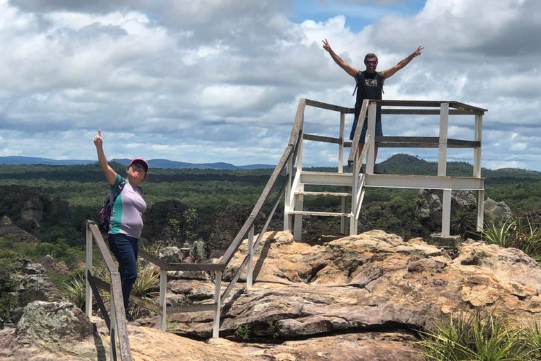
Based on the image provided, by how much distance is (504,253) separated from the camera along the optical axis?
11523 mm

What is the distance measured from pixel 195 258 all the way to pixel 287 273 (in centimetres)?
305

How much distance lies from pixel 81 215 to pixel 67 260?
2863 cm

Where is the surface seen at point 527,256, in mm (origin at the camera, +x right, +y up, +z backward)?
(3845, -1131, -11648)

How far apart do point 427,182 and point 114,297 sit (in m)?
7.36

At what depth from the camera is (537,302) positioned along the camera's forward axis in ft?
33.0

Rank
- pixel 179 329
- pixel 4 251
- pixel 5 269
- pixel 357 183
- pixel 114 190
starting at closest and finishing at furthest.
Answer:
pixel 114 190 → pixel 179 329 → pixel 357 183 → pixel 5 269 → pixel 4 251

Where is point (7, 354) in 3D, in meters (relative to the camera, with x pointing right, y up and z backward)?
(-2.30, -1.53, -6.82)

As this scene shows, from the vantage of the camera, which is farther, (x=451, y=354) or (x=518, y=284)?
(x=518, y=284)

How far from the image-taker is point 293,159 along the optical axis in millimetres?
12750

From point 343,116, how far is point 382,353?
599 cm

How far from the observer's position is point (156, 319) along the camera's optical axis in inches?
420

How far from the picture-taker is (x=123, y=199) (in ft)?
25.5

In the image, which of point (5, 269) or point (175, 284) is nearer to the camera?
point (175, 284)

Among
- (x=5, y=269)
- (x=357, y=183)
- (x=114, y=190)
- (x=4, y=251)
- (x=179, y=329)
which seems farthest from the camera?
(x=4, y=251)

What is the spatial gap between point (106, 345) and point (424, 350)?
153 inches

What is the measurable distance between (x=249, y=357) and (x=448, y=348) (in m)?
2.28

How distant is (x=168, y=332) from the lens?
31.6 ft

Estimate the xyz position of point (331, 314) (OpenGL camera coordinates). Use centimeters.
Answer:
(76, -167, -973)

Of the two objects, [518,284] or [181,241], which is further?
[181,241]

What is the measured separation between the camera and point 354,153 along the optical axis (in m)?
12.1

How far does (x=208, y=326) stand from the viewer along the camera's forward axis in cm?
1007

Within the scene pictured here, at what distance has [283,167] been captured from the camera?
465 inches
